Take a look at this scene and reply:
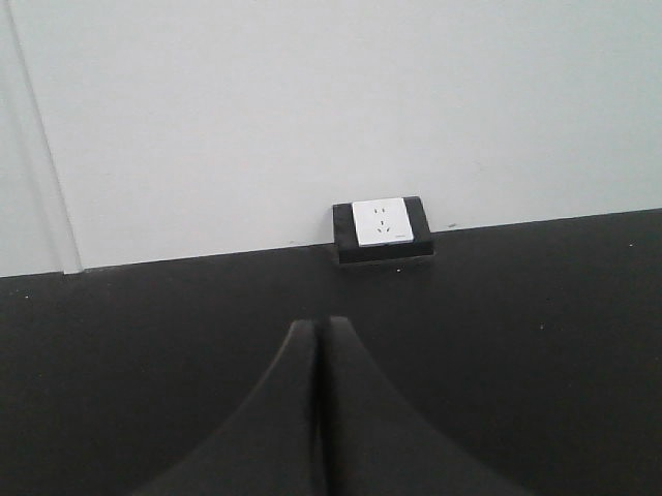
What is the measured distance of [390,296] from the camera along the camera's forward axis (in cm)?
67.8

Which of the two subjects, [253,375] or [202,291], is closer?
[253,375]

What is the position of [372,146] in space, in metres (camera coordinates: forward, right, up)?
(0.812, 0.085, 0.124)

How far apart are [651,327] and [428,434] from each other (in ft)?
1.993

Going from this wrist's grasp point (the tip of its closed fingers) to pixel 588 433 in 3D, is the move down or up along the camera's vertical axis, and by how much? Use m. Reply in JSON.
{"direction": "down", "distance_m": 0.146}

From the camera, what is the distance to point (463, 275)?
715mm

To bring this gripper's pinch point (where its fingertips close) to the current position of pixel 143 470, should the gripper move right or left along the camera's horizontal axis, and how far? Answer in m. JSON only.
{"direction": "left", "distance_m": 0.149}

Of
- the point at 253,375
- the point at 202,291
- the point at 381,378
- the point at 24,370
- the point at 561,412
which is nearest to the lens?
the point at 381,378

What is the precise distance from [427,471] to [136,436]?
47.8cm

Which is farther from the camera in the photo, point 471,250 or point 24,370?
point 471,250

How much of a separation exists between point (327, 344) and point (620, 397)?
475 mm

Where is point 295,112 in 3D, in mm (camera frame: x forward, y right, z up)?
(782, -38, 172)

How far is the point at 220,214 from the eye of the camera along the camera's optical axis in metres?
0.835

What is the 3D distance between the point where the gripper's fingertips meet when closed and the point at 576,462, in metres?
0.382

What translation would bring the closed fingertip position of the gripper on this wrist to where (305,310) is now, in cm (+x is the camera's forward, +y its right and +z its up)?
(54.1, -1.9, -8.3)

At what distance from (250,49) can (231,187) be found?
0.703 ft

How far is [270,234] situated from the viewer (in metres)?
0.855

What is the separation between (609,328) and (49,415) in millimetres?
598

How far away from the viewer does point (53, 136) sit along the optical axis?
763 millimetres

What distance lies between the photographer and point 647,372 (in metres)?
0.495

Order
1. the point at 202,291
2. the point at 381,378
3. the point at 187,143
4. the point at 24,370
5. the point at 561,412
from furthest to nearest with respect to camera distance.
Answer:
1. the point at 187,143
2. the point at 202,291
3. the point at 24,370
4. the point at 561,412
5. the point at 381,378

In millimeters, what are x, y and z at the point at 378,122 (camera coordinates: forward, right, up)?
(798, 91, 159)

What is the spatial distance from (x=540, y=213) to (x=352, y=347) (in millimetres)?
861

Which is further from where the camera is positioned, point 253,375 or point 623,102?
point 623,102

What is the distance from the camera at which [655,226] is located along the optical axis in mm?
814

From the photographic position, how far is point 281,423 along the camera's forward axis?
74mm

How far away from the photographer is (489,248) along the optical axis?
0.790 m
